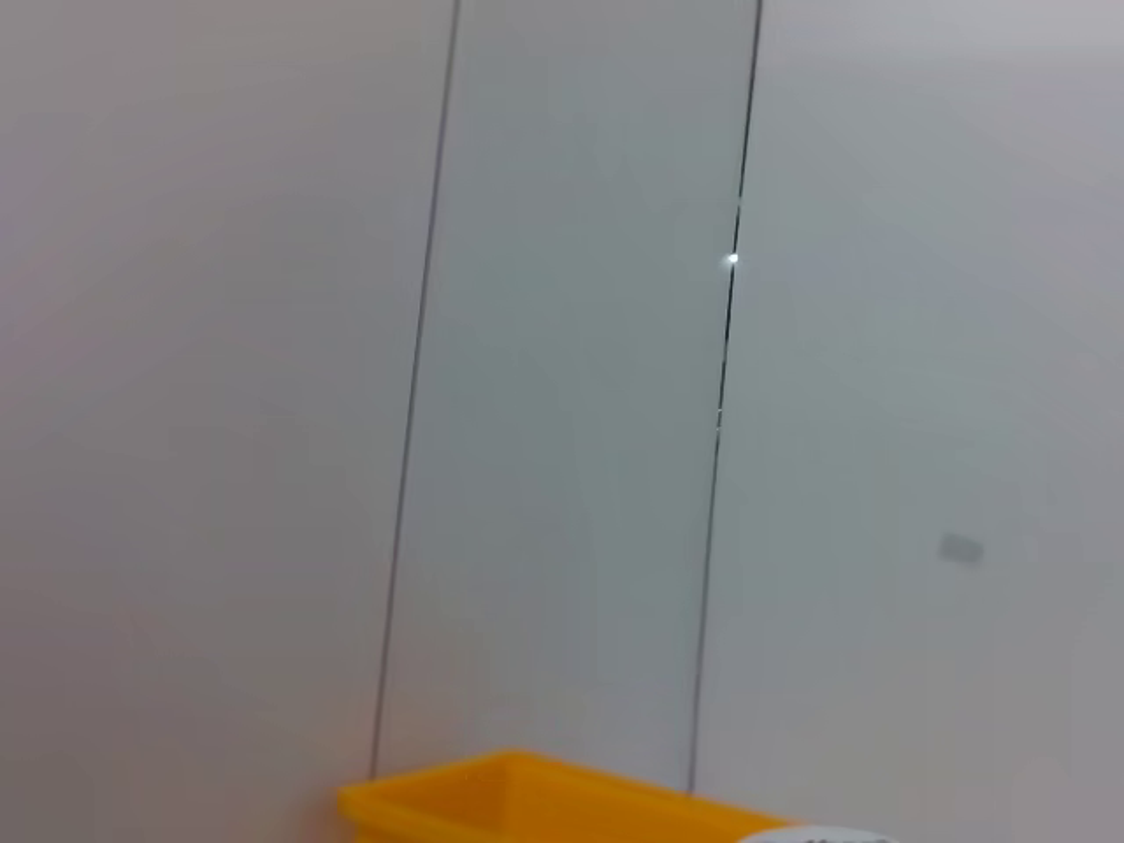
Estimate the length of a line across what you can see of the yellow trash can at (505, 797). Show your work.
Physical span ≈ 18.5 cm
Opposite edges: (338, 797), (701, 797)
Span in the image = 701 - 338 = 363 px
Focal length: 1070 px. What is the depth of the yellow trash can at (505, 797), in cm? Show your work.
Distance = focal length · physical span / span in the image = 1070 · 18.5 / 363 = 54.5 cm
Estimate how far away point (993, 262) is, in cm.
79.5
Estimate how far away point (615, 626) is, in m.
0.756
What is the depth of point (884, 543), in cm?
81.8
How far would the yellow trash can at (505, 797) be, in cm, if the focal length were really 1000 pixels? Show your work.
Distance = focal length · physical span / span in the image = 1000 · 18.5 / 363 = 51.0 cm
